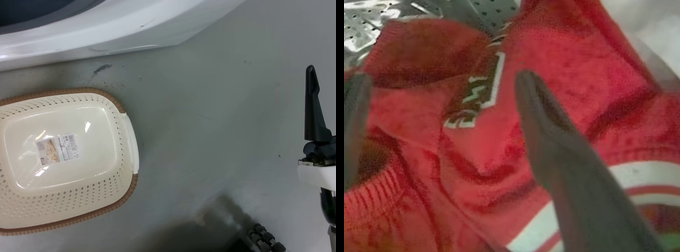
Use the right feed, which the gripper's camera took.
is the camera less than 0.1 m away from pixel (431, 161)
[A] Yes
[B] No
B
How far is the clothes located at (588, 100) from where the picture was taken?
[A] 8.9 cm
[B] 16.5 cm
B
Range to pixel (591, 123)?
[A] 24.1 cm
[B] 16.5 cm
B
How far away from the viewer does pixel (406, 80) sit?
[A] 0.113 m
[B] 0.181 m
B
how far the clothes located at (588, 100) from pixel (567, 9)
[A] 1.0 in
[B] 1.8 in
B
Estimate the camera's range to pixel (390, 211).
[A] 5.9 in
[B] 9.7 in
A
